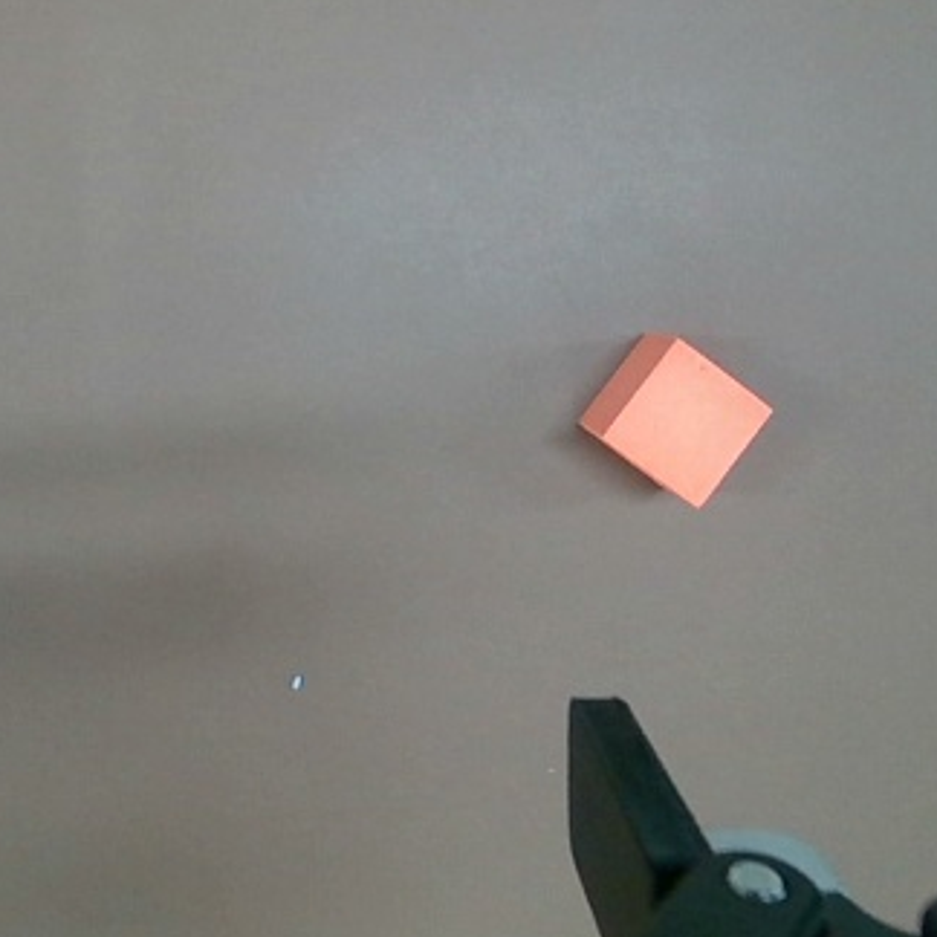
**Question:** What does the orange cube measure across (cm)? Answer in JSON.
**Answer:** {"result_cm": 7.1}

